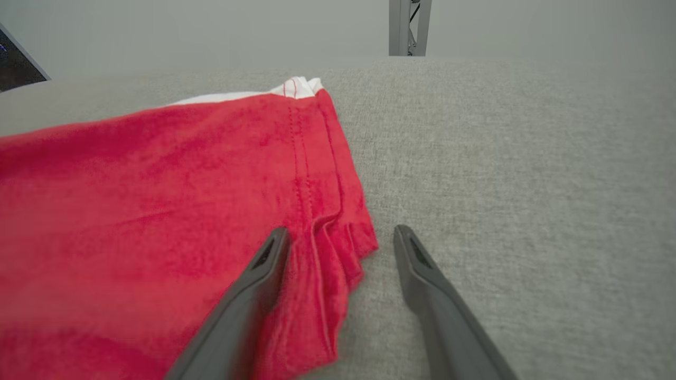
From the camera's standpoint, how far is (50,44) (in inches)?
26.07

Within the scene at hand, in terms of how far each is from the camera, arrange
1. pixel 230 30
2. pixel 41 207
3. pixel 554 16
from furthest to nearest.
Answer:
pixel 230 30 > pixel 554 16 > pixel 41 207

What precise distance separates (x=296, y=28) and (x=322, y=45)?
5.7 cm

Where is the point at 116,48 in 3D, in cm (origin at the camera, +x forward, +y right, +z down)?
(62.7, -54.9, -40.6)

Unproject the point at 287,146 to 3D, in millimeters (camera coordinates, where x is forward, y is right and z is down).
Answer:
(153, -29, -38)

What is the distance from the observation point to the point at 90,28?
0.598 meters

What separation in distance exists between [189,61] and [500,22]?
0.641m

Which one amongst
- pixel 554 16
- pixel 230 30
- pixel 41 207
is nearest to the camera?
pixel 41 207

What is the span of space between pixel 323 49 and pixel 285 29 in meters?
0.081

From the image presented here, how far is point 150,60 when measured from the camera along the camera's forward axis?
2.070ft

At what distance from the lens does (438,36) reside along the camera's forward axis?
1.488ft

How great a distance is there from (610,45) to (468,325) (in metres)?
0.592

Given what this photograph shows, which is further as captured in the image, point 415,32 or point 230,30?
point 230,30

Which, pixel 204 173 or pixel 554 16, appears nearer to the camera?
pixel 204 173

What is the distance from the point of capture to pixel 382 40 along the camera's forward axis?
0.472 meters

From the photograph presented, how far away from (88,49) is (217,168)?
863 mm

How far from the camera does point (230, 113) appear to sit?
172 millimetres

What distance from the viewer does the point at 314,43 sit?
1.658 ft

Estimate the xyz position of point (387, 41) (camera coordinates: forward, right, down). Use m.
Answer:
(0.472, 0.093, -0.311)

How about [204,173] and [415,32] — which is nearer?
[204,173]

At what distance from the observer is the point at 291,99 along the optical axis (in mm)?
179

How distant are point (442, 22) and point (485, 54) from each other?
3.73 inches

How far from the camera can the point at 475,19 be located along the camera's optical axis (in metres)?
0.418
